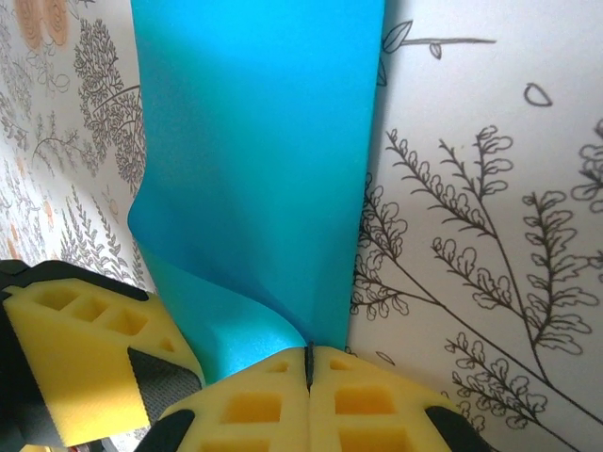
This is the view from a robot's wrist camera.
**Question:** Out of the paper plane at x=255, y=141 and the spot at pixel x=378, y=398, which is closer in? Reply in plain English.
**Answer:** It's the spot at pixel x=378, y=398.

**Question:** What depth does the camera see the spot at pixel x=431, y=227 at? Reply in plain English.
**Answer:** 69 mm or so.

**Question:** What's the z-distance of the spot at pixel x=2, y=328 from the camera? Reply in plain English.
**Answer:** About 107 mm.

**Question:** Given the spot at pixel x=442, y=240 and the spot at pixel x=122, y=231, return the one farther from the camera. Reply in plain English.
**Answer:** Looks like the spot at pixel x=122, y=231.

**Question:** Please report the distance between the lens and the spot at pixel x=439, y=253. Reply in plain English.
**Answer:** 69 mm, roughly.

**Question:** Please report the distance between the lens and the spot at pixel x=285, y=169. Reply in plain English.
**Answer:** It's 88 mm away.

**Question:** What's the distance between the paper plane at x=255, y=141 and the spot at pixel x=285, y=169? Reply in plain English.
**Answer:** Around 12 mm, point to point.

